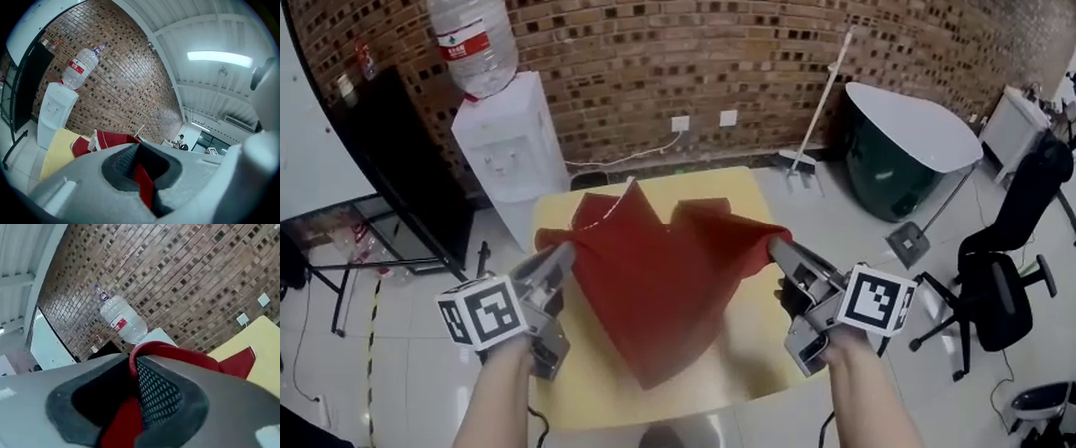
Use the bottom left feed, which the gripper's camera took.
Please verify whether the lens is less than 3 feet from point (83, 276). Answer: no
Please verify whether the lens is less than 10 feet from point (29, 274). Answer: yes
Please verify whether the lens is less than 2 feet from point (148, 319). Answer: no
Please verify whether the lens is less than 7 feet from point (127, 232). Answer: yes
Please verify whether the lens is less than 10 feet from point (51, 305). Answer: yes
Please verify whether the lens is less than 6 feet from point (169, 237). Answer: yes
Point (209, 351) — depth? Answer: approx. 4.2 feet
